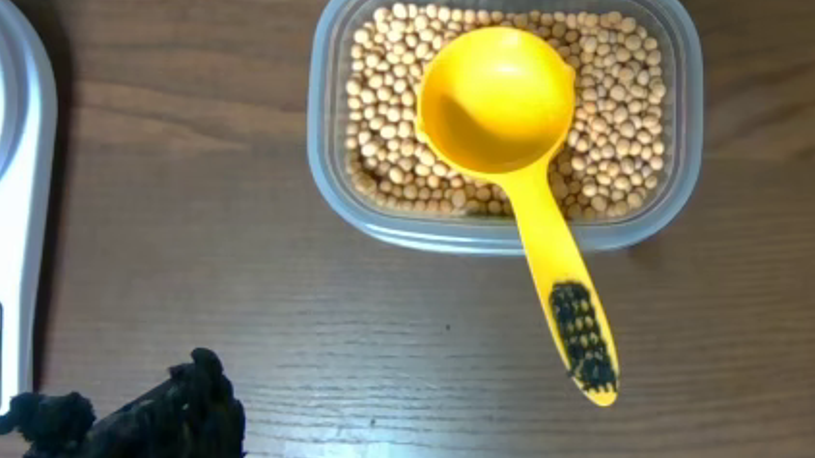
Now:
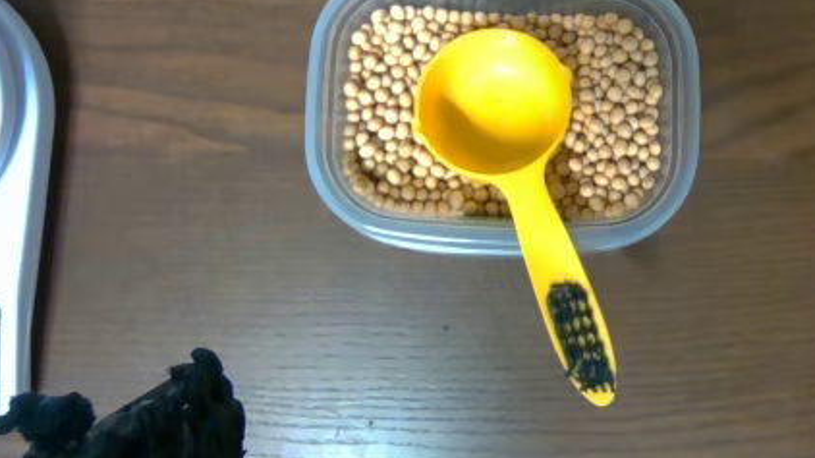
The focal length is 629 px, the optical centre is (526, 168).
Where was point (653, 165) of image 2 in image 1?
[656, 164]
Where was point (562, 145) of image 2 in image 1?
[565, 144]
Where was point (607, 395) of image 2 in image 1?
[609, 394]
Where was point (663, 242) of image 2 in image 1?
[666, 241]
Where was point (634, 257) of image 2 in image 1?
[636, 257]
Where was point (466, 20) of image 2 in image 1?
[469, 18]
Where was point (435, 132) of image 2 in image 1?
[438, 131]
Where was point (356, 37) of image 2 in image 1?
[358, 36]
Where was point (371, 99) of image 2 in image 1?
[374, 97]
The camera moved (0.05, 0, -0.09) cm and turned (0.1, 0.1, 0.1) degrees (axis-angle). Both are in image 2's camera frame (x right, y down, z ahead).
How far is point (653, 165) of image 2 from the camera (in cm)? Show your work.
In image 1: (656, 164)
Lens distortion: small
With the camera's turn undone = (656, 164) rotated by (-0.1, -0.1, -0.1) degrees = (655, 165)
Disparity in x = 655 - 653 = 2 px, too small to triangulate
Estimated depth: about 27.5 cm
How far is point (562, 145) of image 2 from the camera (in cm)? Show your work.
In image 1: (565, 144)
Lens distortion: small
With the camera's turn undone = (565, 144) rotated by (-0.1, -0.1, -0.1) degrees = (564, 145)
Disparity in x = 564 - 562 = 2 px, too small to triangulate
Estimated depth: about 28.2 cm
